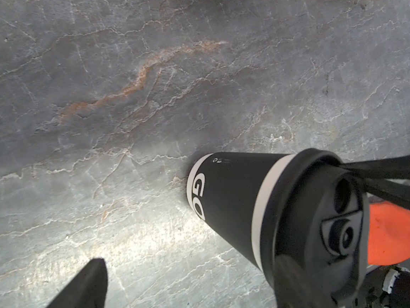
Q: Is the separation between the takeout coffee at column 235, row 202 and the tool tip below 5 inches?
[1] Yes
[2] No
A: 1
